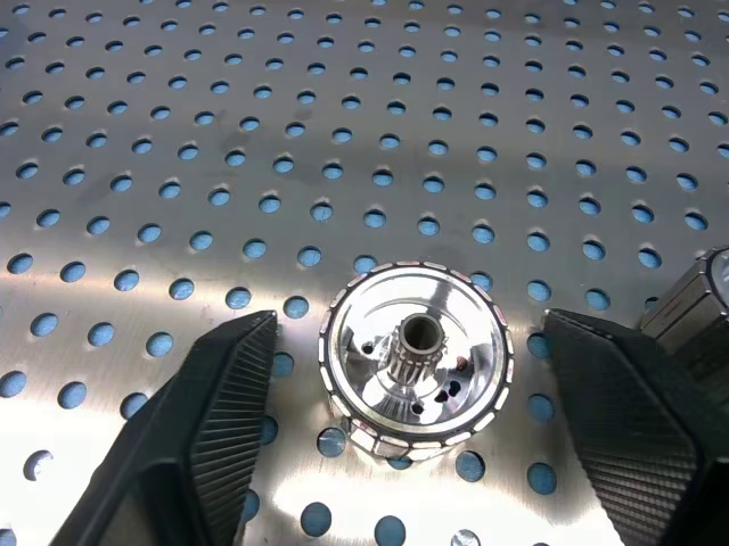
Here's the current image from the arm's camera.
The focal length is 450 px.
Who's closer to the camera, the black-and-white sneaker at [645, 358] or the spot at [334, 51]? no black-and-white sneaker visible
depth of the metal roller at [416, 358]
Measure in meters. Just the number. 0.085
